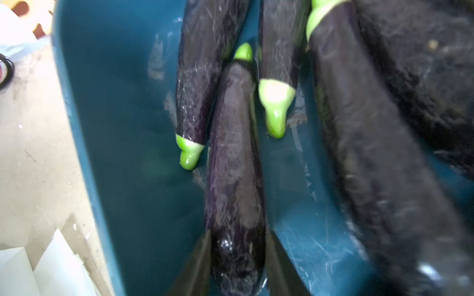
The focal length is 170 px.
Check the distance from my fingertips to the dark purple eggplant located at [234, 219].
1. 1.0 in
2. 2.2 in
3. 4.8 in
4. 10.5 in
1
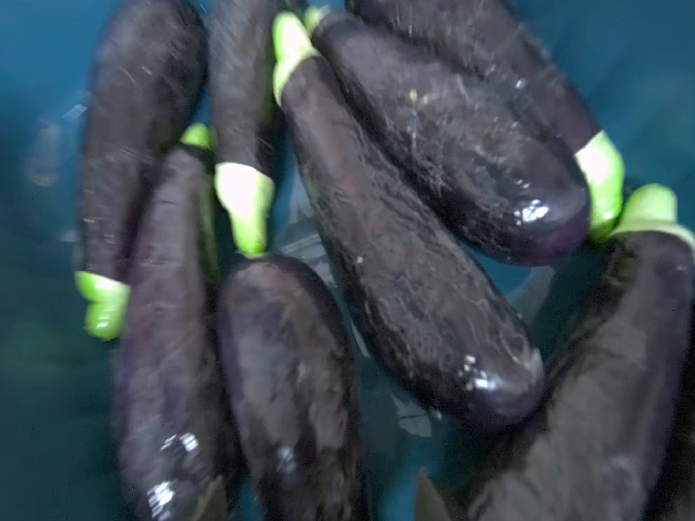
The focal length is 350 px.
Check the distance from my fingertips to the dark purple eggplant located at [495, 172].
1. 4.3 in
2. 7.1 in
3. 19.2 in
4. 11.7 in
1
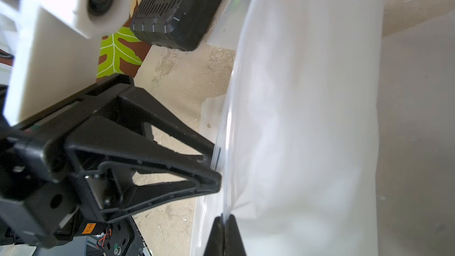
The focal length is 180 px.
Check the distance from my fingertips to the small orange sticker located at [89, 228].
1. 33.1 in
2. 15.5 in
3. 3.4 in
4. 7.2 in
2
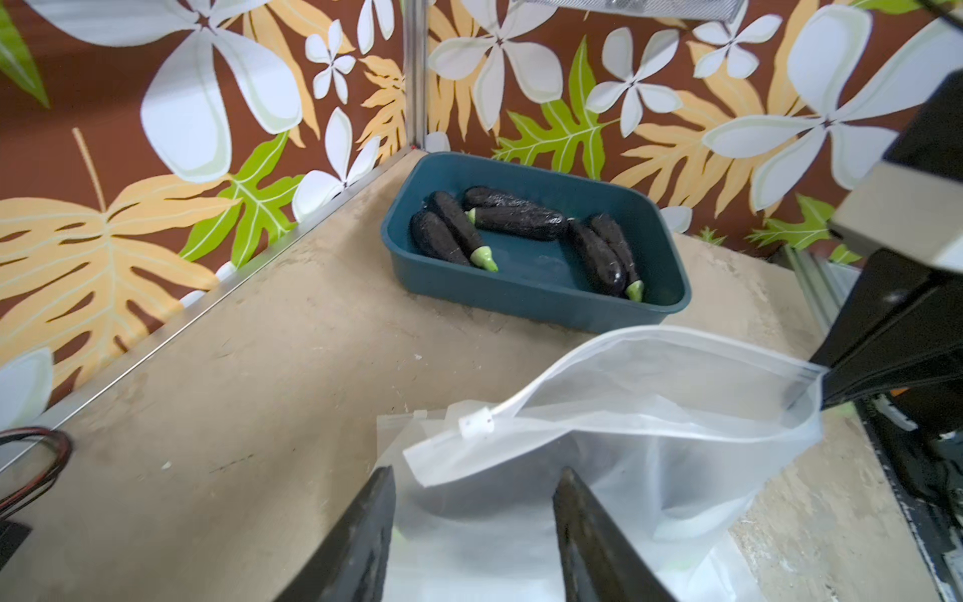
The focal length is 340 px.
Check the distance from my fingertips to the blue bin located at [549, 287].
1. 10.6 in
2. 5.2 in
1
